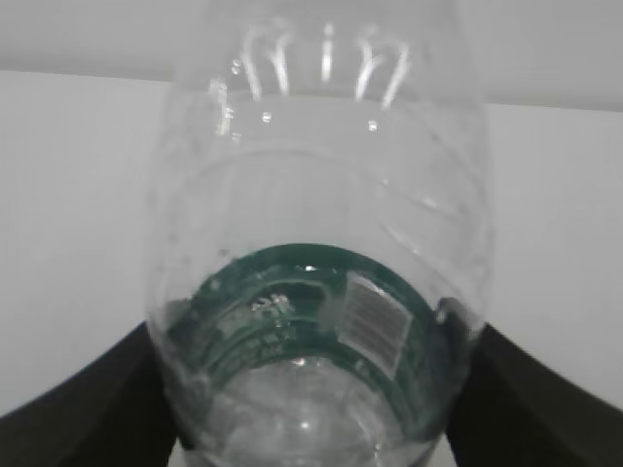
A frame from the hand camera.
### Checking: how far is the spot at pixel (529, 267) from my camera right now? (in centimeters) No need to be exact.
22 centimeters

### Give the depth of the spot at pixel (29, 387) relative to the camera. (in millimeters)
170 millimeters

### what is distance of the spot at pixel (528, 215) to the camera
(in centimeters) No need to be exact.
25 centimeters

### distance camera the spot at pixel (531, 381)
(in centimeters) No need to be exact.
8 centimeters

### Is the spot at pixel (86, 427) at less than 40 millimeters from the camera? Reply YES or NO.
NO

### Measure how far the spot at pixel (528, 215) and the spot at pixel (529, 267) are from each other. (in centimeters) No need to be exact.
4 centimeters

